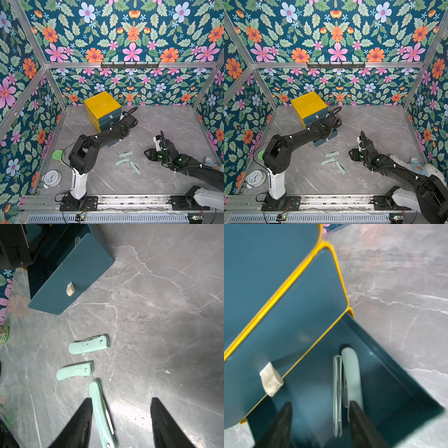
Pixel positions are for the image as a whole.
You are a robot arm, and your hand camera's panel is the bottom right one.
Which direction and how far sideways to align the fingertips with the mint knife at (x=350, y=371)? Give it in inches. 1.6 to the right
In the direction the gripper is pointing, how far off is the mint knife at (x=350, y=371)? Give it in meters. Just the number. 0.076
